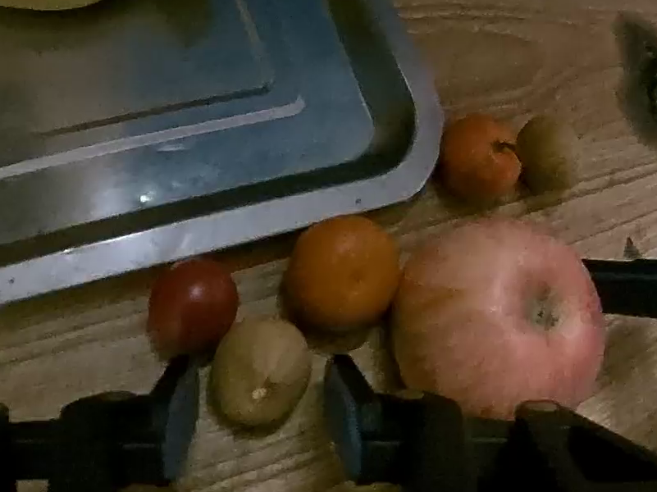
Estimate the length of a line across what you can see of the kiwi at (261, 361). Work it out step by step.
True size ≈ 3.2 cm
Edge pixels: (255, 431), (265, 315)
Size in pixels = √((265 − 255)² + (431 − 315)²) = 116 px
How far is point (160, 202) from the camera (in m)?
0.186
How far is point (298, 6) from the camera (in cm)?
22.1
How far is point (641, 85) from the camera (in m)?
0.261
